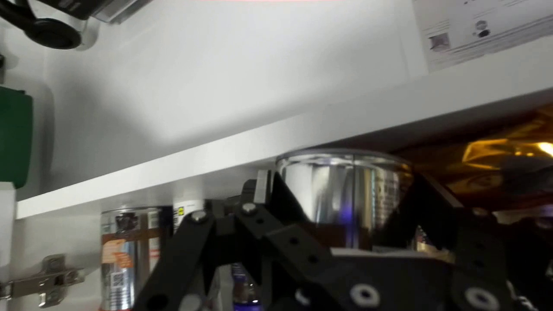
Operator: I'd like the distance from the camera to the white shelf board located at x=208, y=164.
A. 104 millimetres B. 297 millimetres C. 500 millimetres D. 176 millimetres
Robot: D. 176 millimetres
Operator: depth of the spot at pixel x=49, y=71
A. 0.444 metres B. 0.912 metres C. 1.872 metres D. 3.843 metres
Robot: B. 0.912 metres
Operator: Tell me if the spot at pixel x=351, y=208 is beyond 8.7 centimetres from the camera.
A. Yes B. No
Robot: A. Yes
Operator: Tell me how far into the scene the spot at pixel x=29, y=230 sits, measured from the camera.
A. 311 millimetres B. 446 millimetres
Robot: A. 311 millimetres
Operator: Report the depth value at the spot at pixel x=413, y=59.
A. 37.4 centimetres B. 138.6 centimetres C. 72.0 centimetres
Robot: A. 37.4 centimetres
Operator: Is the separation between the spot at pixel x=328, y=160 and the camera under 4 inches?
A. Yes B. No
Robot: B. No
